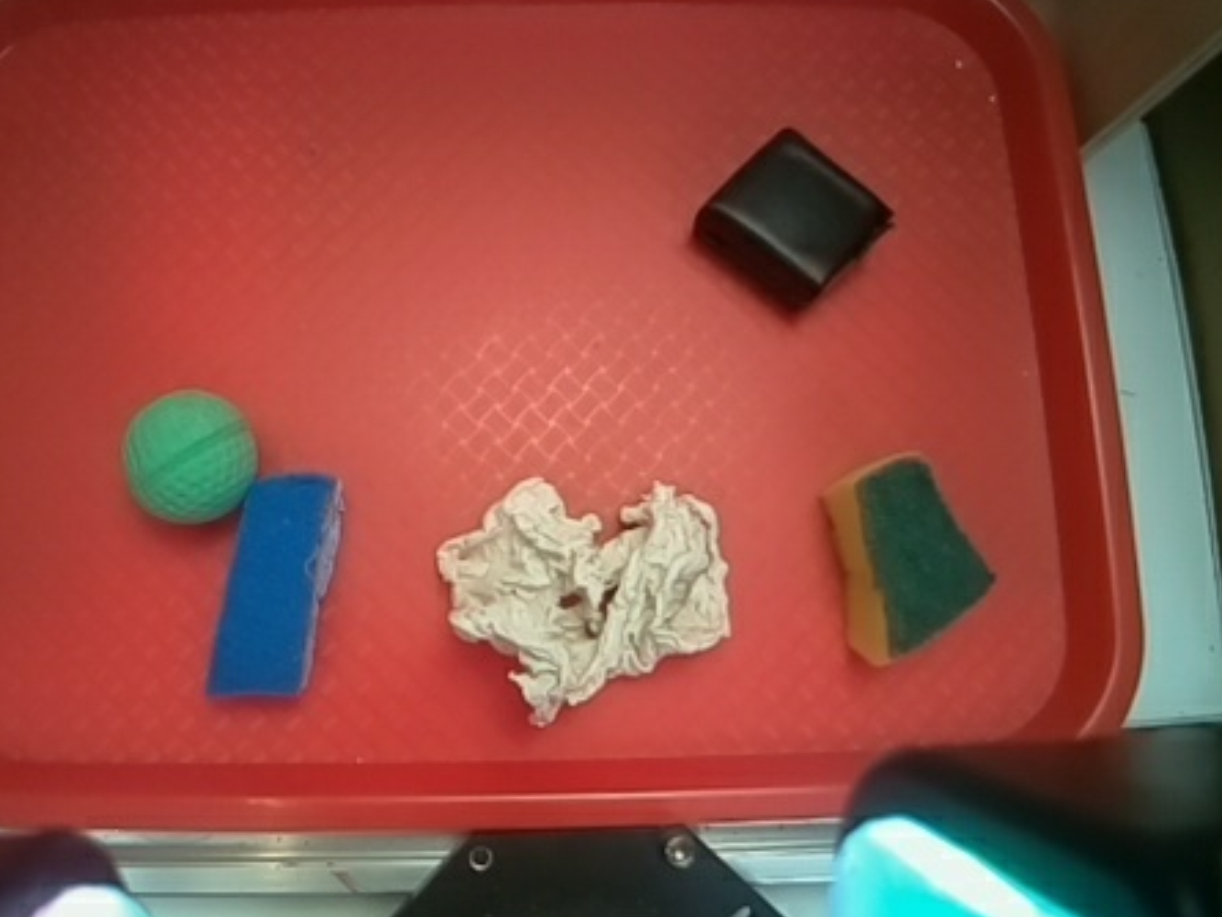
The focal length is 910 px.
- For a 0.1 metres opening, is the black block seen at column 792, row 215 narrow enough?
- yes
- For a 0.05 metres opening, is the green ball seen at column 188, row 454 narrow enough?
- yes
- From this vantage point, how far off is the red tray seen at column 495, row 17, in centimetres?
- Around 31 centimetres.
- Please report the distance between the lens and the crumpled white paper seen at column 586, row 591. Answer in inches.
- 11 inches or so.
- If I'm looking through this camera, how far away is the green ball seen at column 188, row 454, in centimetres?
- It's about 26 centimetres away.
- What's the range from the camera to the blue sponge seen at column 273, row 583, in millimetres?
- Somewhere near 273 millimetres.
